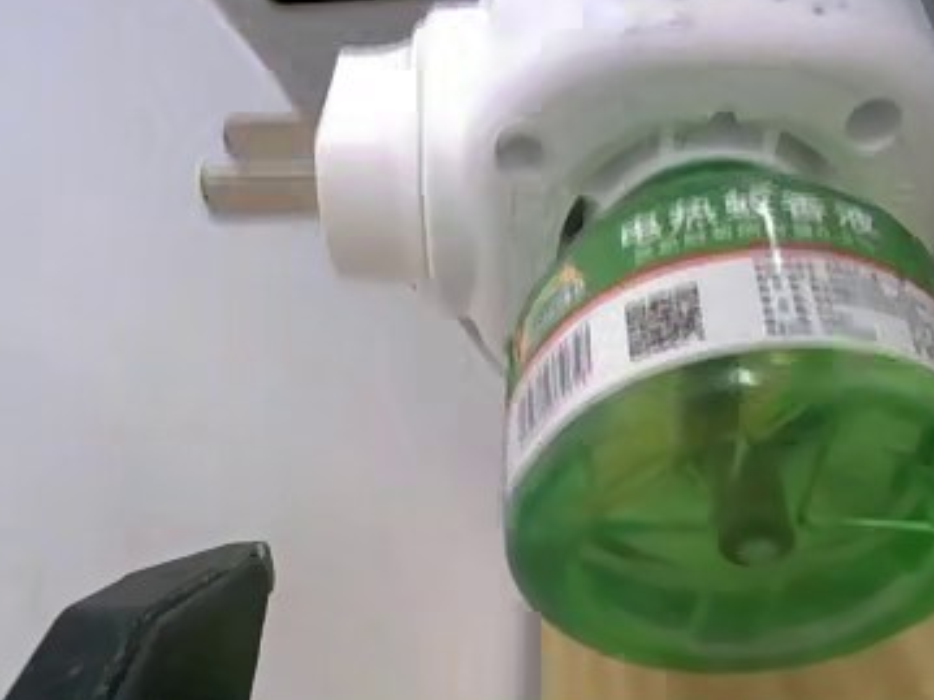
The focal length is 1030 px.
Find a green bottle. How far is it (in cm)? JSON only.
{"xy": [758, 461], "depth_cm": 8.4}
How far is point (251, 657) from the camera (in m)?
0.093
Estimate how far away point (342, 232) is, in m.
0.109
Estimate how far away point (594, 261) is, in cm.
9.0
